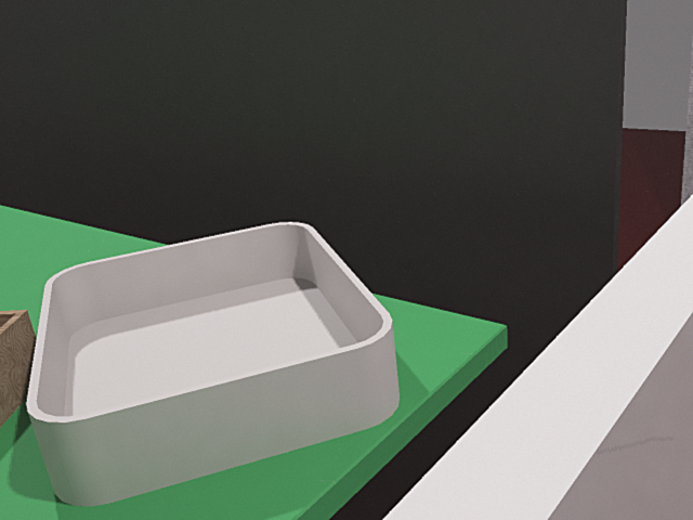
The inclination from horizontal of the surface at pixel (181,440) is 90 degrees.
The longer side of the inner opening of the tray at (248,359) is 338 mm.
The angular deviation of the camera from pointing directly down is 67 degrees.
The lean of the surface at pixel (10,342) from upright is 0 degrees.
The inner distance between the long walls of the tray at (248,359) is 300 mm.
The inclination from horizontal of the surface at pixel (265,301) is 0 degrees.
